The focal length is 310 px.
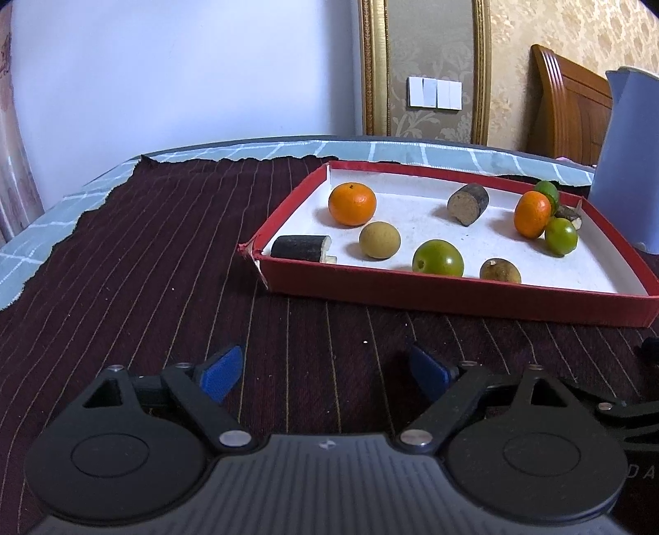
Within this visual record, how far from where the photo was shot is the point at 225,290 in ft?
0.701

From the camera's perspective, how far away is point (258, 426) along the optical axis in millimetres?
132

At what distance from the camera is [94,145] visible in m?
0.775

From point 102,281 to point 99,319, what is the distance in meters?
0.057

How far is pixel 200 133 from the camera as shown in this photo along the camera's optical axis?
0.828 meters

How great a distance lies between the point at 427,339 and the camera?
16.9 cm

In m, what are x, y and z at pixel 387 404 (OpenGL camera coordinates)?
(0.029, -0.063, -0.137)

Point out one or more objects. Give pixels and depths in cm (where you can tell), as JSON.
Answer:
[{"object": "checked sheet", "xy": [61, 210]}, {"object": "green fruit", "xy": [437, 257], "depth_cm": 18.2}, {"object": "orange", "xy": [352, 203], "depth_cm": 25.8}, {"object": "red tray", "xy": [453, 290], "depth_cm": 16.7}, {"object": "blue electric kettle", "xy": [626, 156]}]

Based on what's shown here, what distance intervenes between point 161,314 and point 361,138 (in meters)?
0.513

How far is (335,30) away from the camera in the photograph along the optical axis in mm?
683

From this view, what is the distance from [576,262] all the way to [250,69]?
2.949 feet

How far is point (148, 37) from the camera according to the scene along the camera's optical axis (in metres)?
0.613

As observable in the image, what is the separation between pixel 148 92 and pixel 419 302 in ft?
3.271

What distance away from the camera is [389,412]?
13.4cm

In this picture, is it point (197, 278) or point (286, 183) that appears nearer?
point (197, 278)

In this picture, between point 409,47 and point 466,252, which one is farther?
point 409,47

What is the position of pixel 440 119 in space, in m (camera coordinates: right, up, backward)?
(0.336, 0.454, -0.786)

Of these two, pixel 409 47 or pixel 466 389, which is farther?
pixel 409 47
